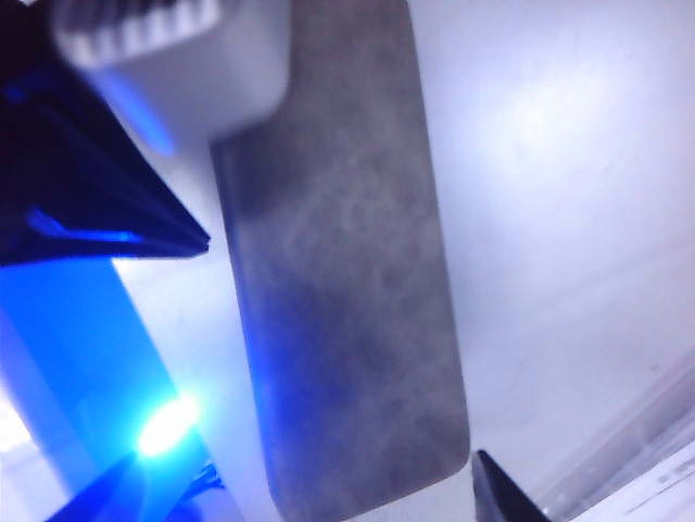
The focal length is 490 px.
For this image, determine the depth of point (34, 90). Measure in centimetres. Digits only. 11.2
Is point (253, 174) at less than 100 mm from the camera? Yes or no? no
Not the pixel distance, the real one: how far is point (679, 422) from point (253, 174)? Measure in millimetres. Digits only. 167
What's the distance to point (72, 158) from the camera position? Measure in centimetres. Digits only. 12.1
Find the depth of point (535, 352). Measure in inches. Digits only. 7.1
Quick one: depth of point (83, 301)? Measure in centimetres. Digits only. 21.4
